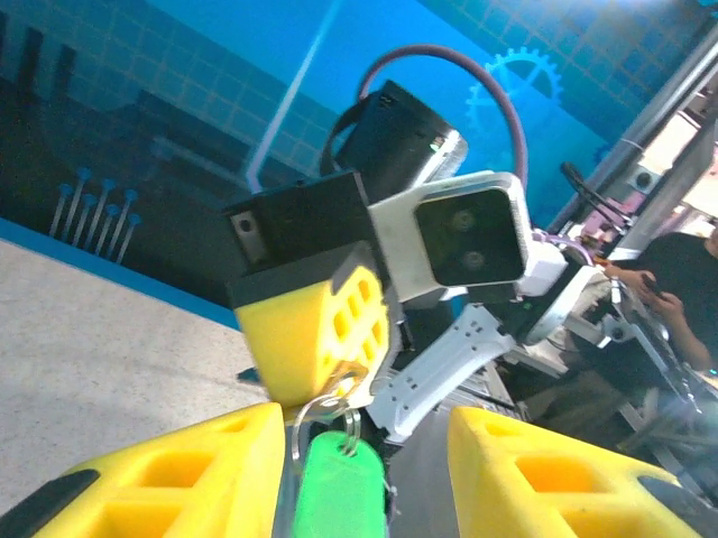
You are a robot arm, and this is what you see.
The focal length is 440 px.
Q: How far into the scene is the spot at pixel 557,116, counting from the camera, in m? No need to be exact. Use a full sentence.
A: The distance between the lens and the spot at pixel 557,116 is 0.70 m.
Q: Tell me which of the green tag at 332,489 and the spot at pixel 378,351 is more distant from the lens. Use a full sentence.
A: As for the green tag at 332,489 and the spot at pixel 378,351, the farther away is the spot at pixel 378,351.
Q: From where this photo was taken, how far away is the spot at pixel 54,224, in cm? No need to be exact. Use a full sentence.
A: The distance between the lens and the spot at pixel 54,224 is 72 cm.
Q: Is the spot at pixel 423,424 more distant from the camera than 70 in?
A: nope
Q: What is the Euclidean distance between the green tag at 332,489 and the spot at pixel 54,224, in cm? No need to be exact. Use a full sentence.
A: The green tag at 332,489 and the spot at pixel 54,224 are 80 cm apart.
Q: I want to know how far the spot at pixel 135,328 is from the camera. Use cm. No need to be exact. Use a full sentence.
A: The spot at pixel 135,328 appears at a camera distance of 66 cm.
